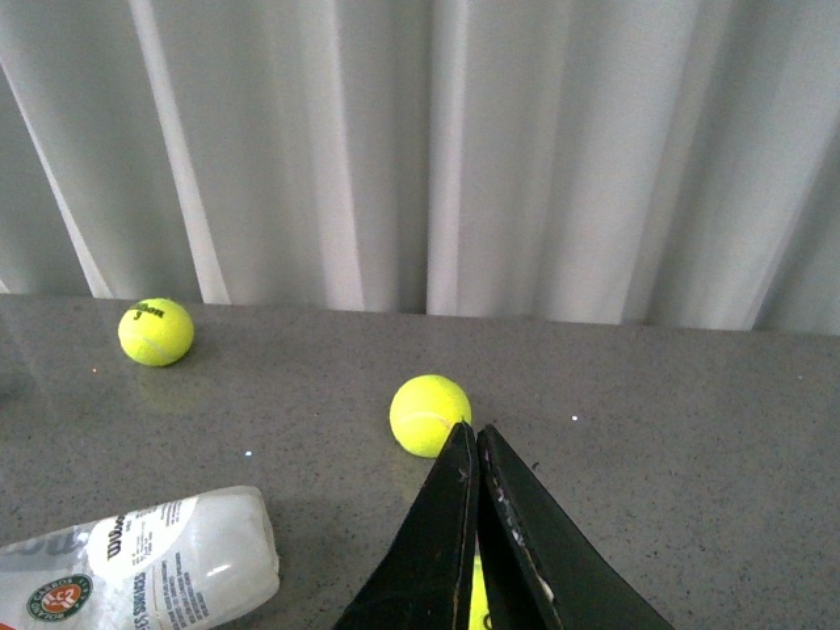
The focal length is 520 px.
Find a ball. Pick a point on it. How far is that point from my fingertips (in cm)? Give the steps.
Where the fingertips would meet: pixel (461, 438), depth: about 10.0 cm
Ball: pixel (155, 331), depth: about 50.4 cm
Ahead = object depth - fingertip depth = 50.4 - 10.0 = 40.4 cm
Right of the fingertips: about -26.5 cm
Down from the fingertips: about -1.3 cm
Straight-line distance = sqrt(ahead^2 + right^2 + down^2) = sqrt(40.4^2 + (-26.5)^2 + (-1.3)^2) = 48.3 cm
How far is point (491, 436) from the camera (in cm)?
9.2
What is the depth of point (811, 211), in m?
0.56
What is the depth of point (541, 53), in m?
0.48
